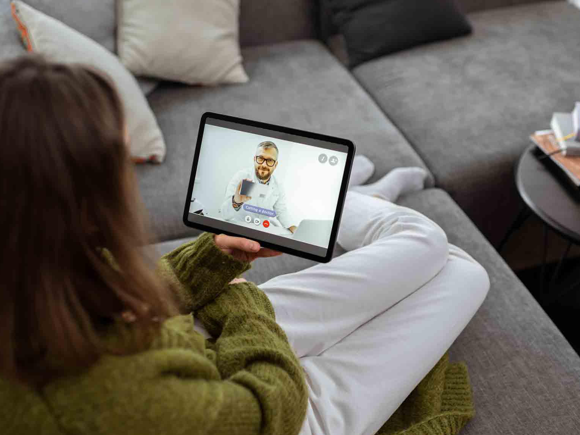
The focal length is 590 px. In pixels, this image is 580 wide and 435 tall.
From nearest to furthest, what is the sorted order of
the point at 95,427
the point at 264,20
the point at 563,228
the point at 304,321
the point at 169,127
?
the point at 95,427, the point at 304,321, the point at 563,228, the point at 169,127, the point at 264,20

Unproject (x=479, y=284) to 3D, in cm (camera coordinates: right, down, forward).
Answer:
(38, 14, 122)

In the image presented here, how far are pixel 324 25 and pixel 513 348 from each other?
1508 millimetres

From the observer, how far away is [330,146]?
3.54ft

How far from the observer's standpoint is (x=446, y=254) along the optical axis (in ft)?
4.07

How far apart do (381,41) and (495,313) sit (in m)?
1.19

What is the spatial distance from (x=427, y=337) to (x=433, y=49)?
136 centimetres

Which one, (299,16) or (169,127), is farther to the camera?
(299,16)

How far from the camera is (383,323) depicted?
3.70ft

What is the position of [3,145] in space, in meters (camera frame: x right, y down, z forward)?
(-0.28, -0.07, 0.57)

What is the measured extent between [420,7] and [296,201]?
1.31 metres

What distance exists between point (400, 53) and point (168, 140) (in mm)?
941

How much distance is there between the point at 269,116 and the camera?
5.90 ft

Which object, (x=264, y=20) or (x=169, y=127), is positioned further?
(x=264, y=20)

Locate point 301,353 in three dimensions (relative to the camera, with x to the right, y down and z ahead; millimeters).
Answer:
(21, 250, 1085)

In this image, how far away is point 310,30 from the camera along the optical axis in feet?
7.45

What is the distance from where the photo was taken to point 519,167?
1.54m

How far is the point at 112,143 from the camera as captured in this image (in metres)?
0.63

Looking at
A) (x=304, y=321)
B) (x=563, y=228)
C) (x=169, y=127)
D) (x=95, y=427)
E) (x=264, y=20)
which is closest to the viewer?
(x=95, y=427)

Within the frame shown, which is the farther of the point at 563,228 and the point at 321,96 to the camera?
the point at 321,96

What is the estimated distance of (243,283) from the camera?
1047 mm

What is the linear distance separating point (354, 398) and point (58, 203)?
63 centimetres

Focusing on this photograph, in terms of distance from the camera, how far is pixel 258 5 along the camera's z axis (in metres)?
2.13
